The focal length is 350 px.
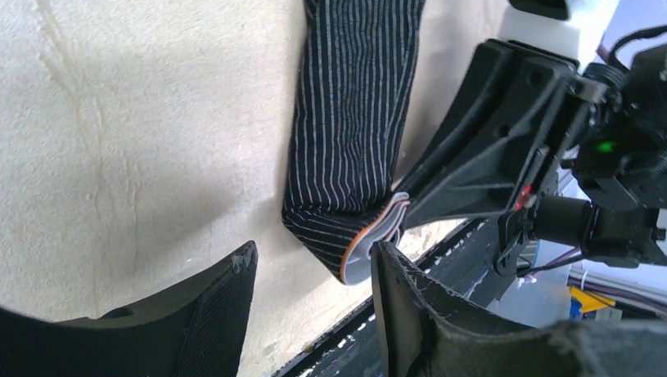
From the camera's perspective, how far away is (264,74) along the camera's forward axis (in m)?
0.176

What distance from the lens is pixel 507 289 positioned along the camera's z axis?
1.528ft

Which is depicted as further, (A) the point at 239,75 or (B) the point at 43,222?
(A) the point at 239,75

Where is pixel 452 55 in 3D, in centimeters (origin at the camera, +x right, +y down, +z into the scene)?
(10.0, -11.2, 29.2)

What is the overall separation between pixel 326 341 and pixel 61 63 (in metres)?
0.209

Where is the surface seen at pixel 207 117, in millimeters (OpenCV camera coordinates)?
(-57, -32, 159)

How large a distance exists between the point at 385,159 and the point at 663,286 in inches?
28.54

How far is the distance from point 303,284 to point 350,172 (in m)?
0.075

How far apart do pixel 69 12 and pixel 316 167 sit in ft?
0.403

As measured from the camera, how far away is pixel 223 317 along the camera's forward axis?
10.1 cm

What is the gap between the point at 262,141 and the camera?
180 millimetres

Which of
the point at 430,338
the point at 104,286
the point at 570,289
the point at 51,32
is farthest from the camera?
the point at 570,289

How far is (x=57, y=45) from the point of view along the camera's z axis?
0.393ft

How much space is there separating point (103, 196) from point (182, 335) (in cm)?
8.8

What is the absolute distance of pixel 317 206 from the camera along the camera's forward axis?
20.1 cm

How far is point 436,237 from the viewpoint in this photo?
0.325m

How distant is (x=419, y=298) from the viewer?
0.088 meters

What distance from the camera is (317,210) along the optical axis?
199 millimetres

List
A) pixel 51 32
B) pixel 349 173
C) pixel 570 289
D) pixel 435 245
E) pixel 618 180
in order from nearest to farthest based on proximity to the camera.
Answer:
pixel 51 32, pixel 349 173, pixel 618 180, pixel 435 245, pixel 570 289

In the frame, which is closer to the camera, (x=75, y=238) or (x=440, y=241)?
(x=75, y=238)

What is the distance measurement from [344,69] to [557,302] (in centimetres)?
72.5

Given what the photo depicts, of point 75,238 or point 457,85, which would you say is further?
point 457,85

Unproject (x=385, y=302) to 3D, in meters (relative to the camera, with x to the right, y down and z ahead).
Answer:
(0.019, 0.041, 0.127)
